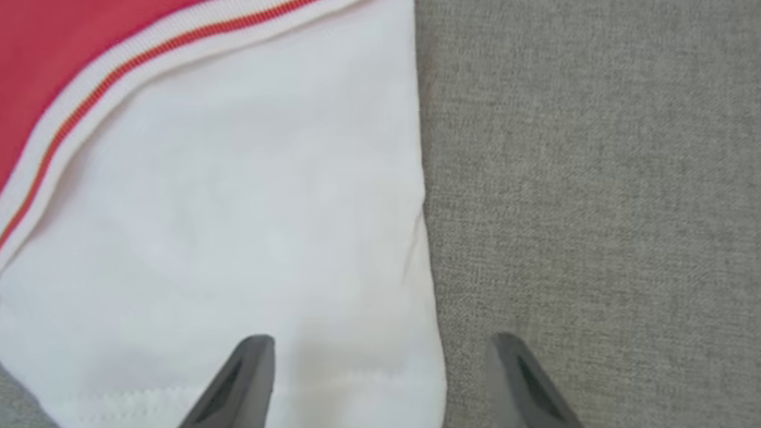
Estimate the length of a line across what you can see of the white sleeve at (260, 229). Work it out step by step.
Actual size ≈ 10.5 cm
Endpoints: (20, 249), (424, 216)
Size in pixels = √((424 − 20)² + (249 − 216)²) = 405 px
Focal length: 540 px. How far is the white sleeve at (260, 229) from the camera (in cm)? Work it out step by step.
Distance from the camera = focal length × actual size / size in pixels = 540 × 10.5 / 405 = 14.0 cm
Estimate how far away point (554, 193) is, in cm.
14.1
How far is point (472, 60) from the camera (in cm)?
15.8
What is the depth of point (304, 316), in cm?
13.2
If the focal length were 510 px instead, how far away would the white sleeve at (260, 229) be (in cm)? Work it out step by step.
Distance from the camera = focal length × actual size / size in pixels = 510 × 10.5 / 405 = 13.2 cm
